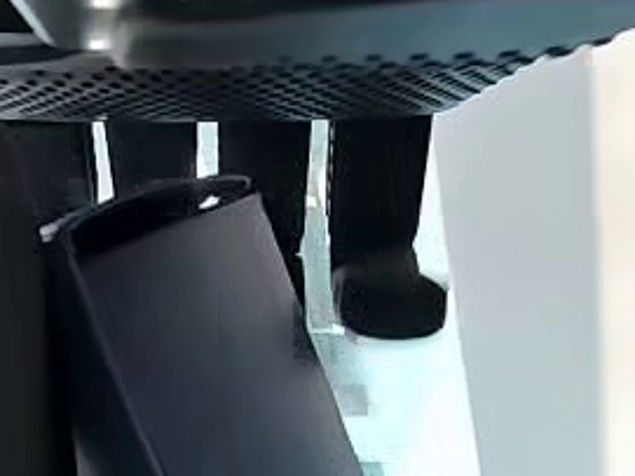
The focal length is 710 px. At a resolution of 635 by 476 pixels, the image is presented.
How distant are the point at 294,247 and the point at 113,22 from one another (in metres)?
0.090

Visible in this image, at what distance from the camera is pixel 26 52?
0.063 metres

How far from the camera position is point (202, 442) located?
82mm

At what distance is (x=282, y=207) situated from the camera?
5.43 inches

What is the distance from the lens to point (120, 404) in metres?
0.073

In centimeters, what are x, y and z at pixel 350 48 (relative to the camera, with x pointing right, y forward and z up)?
(0.3, 6.6, 1.6)

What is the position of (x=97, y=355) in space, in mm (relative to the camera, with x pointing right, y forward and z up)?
(-23, 72, -12)

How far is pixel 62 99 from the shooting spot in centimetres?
7.8

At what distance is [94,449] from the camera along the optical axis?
0.244 ft

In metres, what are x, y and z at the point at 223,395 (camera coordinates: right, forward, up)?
(-0.012, 0.089, -0.020)

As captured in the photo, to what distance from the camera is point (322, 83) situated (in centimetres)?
7.8

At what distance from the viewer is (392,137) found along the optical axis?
0.113m

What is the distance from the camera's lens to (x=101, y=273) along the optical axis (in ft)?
0.243
